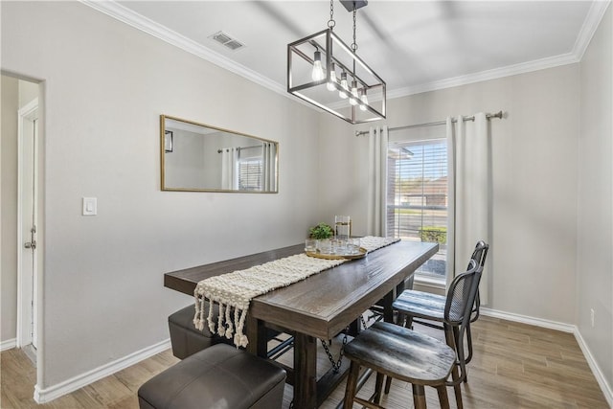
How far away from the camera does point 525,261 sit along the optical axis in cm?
302

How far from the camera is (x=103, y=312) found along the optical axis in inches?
84.1

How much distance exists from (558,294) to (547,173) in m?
1.17

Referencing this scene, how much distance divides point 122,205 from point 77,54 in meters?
1.04

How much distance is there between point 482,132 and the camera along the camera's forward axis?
3135 mm

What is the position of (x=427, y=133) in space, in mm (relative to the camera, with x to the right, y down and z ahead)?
(1456, -852, 3582)

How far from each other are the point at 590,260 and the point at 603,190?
2.15ft

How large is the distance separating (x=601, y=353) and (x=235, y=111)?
358 centimetres

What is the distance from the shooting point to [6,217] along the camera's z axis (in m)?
2.47

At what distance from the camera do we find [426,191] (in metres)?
3.64

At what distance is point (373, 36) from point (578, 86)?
79.6 inches

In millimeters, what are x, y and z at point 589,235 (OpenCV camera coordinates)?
(2286, 248, 2408)

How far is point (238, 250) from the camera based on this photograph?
3.17 m

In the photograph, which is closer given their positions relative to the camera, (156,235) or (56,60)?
(56,60)

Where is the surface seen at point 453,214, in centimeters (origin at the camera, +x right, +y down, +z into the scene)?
(163, 11, 330)

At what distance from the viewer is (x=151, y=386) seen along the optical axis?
3.85 feet

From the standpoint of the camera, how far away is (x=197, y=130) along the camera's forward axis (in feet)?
9.01

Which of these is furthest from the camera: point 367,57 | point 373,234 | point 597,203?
point 373,234

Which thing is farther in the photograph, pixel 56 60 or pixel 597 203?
pixel 597 203

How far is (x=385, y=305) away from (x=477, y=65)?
8.52ft

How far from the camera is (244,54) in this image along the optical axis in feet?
9.33

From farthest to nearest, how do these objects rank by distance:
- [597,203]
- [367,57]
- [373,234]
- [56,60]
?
[373,234], [367,57], [597,203], [56,60]

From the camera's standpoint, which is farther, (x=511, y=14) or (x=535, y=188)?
(x=535, y=188)
